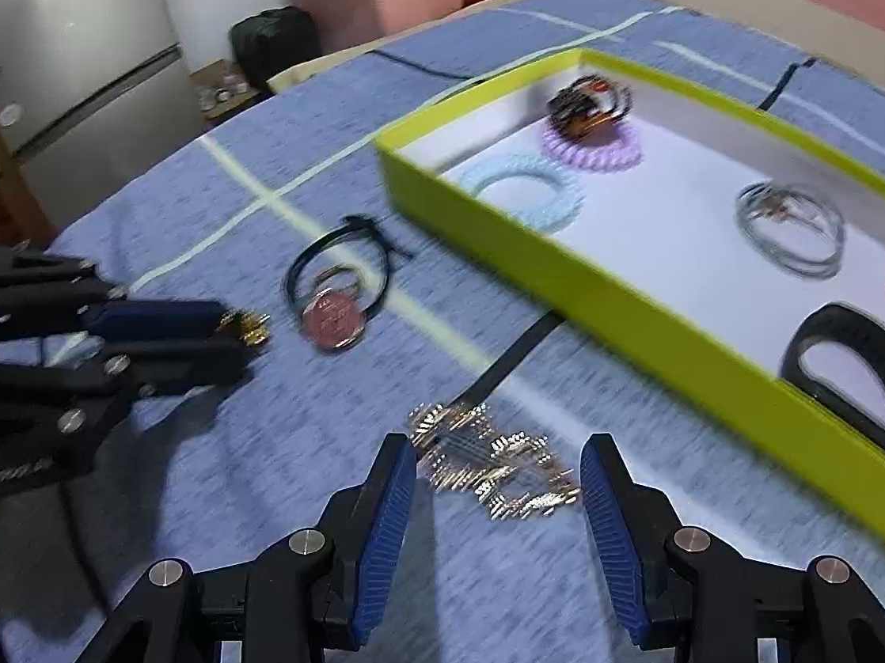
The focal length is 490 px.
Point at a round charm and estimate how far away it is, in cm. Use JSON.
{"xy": [332, 321], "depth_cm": 16.1}
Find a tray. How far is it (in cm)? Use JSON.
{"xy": [654, 268], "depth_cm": 17.9}
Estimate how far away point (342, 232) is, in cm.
20.0
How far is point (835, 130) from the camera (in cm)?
25.8
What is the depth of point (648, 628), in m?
0.061
